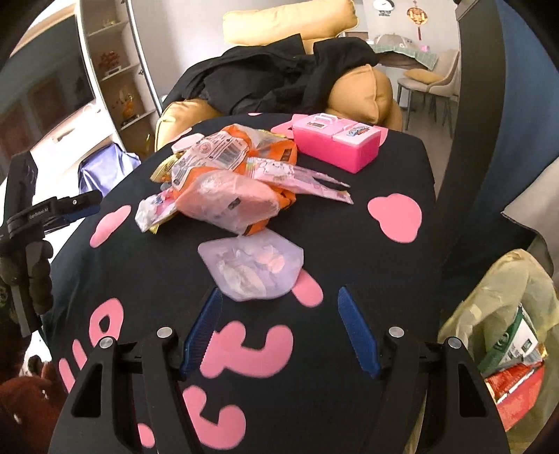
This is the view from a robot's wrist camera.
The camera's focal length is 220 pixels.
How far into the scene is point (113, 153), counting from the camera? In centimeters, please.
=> From where the picture was taken, point (113, 153) is about 123.5 cm away.
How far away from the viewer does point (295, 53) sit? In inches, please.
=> Point (295, 53) has a depth from the camera of 24.5 in.
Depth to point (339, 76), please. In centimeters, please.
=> The z-distance from the camera to point (339, 76) is 40.3 cm.
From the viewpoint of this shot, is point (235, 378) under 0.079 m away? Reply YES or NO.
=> NO.
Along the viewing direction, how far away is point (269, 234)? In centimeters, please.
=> The z-distance from the camera to point (269, 234) is 20.8 cm.
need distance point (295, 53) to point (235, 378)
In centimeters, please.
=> Going straight from point (295, 53) to point (235, 378) covers 95.3 cm.
